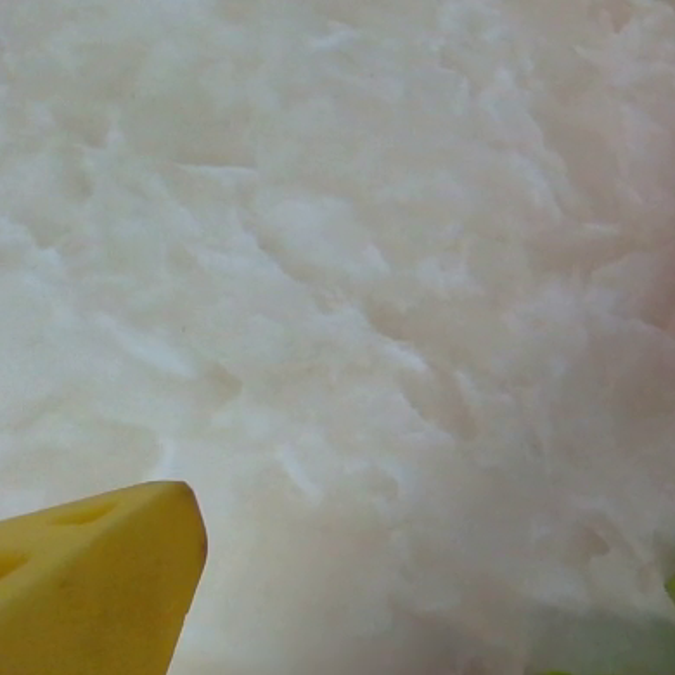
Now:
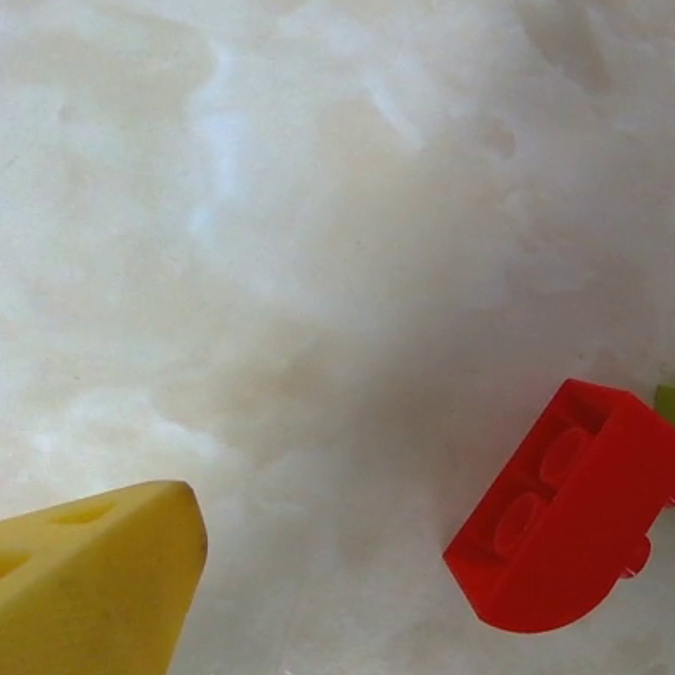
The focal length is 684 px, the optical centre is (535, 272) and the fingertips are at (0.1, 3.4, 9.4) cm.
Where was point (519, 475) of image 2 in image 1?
out of view
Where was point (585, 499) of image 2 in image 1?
out of view
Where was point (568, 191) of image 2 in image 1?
[442, 522]
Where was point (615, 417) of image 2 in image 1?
out of view
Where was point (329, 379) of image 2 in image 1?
out of view
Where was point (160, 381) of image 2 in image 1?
out of view
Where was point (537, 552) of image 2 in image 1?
out of view
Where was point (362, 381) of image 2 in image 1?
out of view
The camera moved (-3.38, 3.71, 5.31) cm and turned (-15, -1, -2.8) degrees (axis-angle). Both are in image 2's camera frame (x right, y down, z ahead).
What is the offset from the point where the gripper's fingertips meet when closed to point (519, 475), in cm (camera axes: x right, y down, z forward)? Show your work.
Same point in image 1: out of view, so can't triangulate
Depth ≈ 14.6 cm
Right of the camera = (x - centre x) · depth / focal length = (519 - 535) · 14.6 / 684 = -0.3 cm
Down from the camera = (y - centre y) · depth / focal length = (475 - 272) · 14.6 / 684 = 4.3 cm
From the fingertips = (right, down, depth) - fingertips = (-0.3, 4.3, 14.6) - (0.1, 3.4, 9.4) = (-0.4, 0.9, 5.2) cm
Between the fingers? no
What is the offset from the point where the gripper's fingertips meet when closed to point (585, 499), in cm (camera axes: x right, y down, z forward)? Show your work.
Same point in image 1: out of view, so can't triangulate
Depth ≈ 12.6 cm
Right of the camera = (x - centre x) · depth / focal length = (585 - 535) · 12.6 / 684 = 0.9 cm
Down from the camera = (y - centre y) · depth / focal length = (499 - 272) · 12.6 / 684 = 4.2 cm
From the fingertips = (right, down, depth) - fingertips = (0.9, 4.2, 12.6) - (0.1, 3.4, 9.4) = (0.8, 0.8, 3.2) cm
Between the fingers? no
